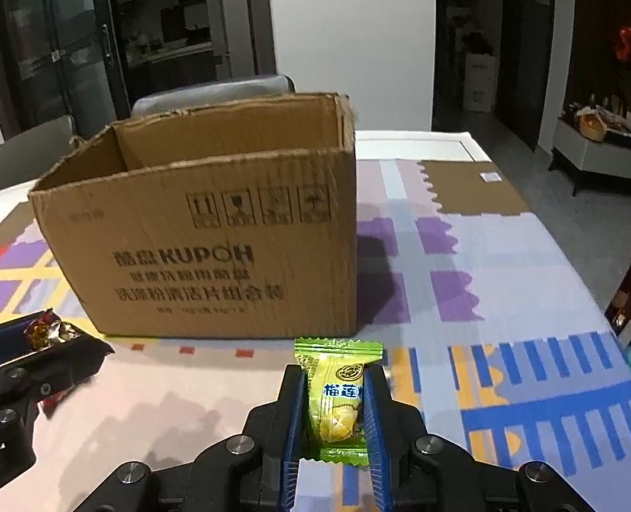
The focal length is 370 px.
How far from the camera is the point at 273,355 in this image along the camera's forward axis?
10.64 inches

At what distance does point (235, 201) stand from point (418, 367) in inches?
6.71

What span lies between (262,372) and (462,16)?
3.98 meters

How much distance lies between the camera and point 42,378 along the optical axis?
0.336 feet

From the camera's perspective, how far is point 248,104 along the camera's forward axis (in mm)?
304

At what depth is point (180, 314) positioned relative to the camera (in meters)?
0.26

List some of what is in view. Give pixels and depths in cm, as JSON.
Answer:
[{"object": "open cardboard box", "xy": [209, 237], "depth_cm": 21.6}, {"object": "green durian candy packet", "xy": [337, 402], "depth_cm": 10.3}]

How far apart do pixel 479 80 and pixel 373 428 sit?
3619mm

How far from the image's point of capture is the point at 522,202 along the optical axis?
16.50 inches

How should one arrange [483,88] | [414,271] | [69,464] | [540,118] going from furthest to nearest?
[483,88] → [540,118] → [414,271] → [69,464]

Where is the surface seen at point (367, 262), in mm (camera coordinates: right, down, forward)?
(50, 6, 347)

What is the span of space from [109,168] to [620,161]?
2.47 metres

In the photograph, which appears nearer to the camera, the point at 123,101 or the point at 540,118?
the point at 123,101

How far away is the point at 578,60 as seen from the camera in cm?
161.0

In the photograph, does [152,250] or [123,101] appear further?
[123,101]

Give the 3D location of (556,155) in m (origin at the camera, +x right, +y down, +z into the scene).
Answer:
(1.631, -0.714, 2.037)

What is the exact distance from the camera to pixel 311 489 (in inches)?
7.35

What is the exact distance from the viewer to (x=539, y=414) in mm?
203
